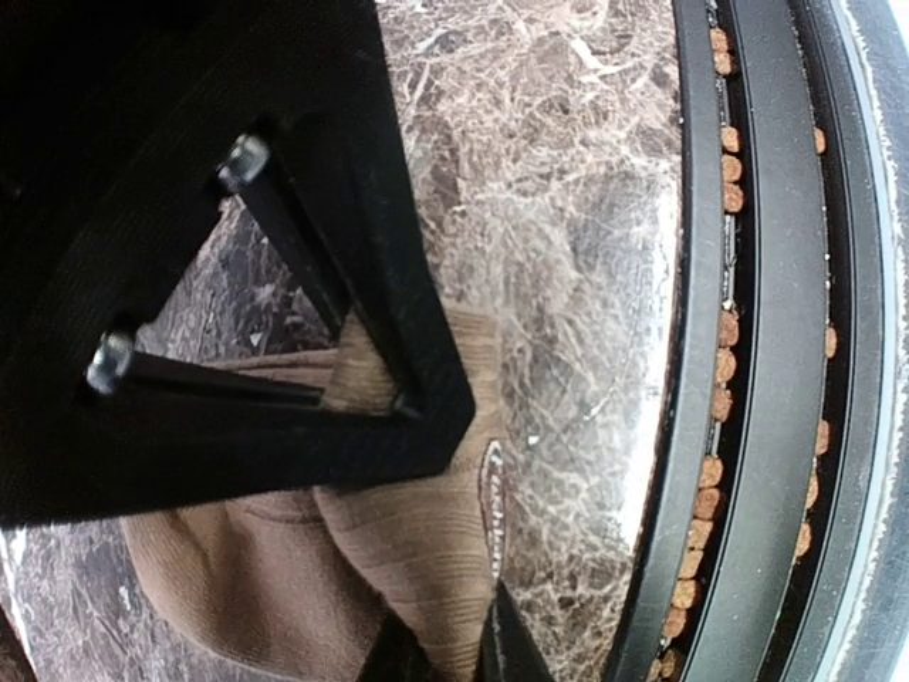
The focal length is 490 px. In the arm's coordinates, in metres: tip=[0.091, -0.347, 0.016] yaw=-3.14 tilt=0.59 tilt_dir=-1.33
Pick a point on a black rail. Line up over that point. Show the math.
Black rail: pixel (759, 357)
Where the gripper would land: (453, 597)
Error right in the image ≈ 0.070 m
Error up in the image ≈ 0.048 m
Image right, in the arm's axes = (cos(yaw), sin(yaw)) = (cos(-3.14), sin(-3.14)) = (-1.000, -0.002)
Image up, in the arm's axes = (-sin(yaw), cos(yaw)) = (0.002, -1.000)
Move = error right · image right + error up · image up = 0.070 · (-1.000, -0.002) + 0.048 · (0.002, -1.000) = (-0.070, -0.048) m
Target = tip + move = (0.091, -0.347) + (-0.070, -0.048) = (0.021, -0.395) m
Distance to move = √((-0.070)² + (-0.048)²) = 0.085 m
Lined up to begin with (within 0.02 m)? 0.085 ≥ 0.02, so no
